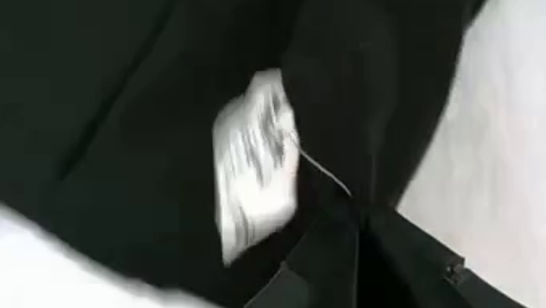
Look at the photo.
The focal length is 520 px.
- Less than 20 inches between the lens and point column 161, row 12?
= Yep
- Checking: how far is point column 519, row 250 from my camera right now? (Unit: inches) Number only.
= 8.9
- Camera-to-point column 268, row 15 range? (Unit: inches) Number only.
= 8.7
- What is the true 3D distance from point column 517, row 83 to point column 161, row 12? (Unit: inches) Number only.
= 6.5
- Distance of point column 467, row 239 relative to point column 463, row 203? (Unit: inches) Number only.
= 0.6
